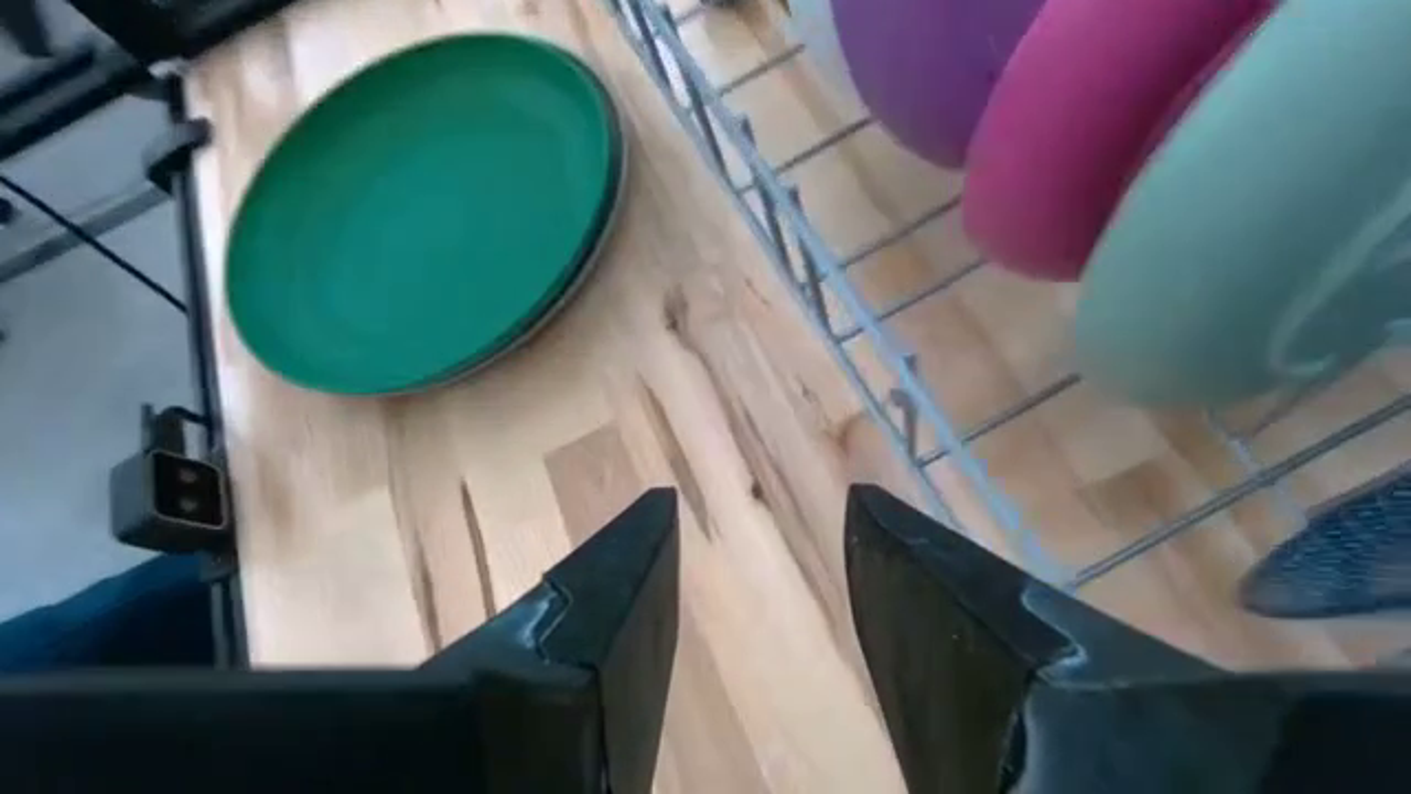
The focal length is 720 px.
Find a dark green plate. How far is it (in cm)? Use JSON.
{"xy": [433, 188], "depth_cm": 45.8}
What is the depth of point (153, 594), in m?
0.801
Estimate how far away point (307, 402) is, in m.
0.429
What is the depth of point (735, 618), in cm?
32.0
